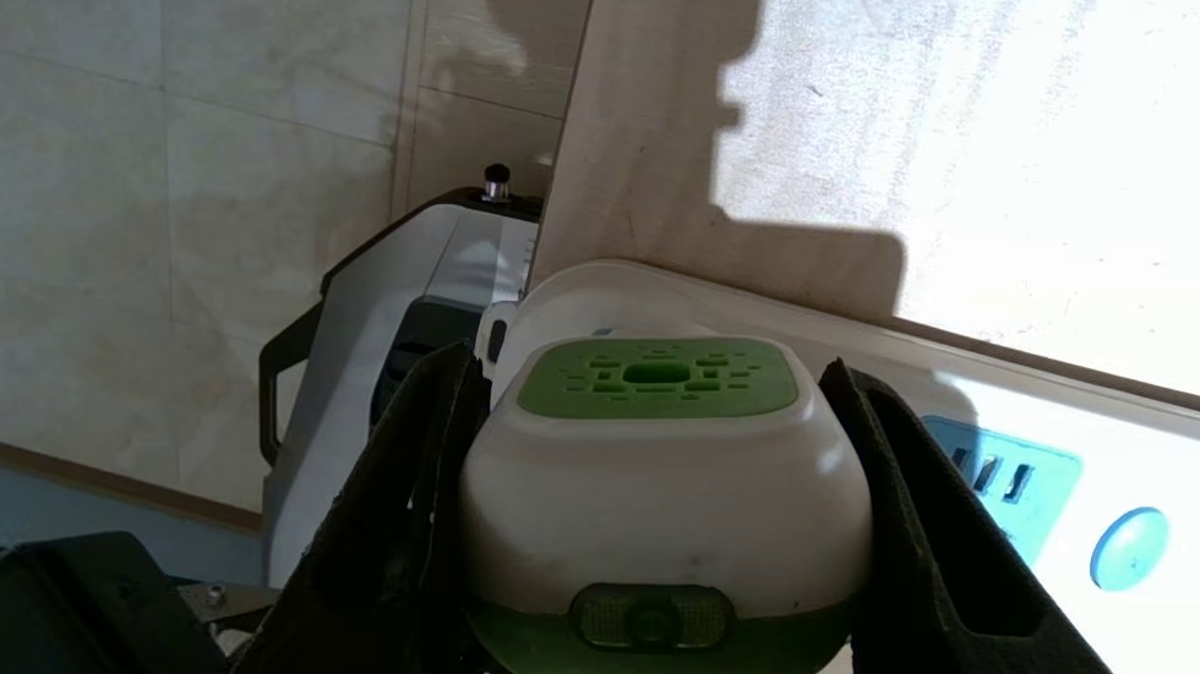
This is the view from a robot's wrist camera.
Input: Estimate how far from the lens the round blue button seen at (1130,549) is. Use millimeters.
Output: 170 mm
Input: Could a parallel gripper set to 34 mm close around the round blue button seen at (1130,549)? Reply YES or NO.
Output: YES
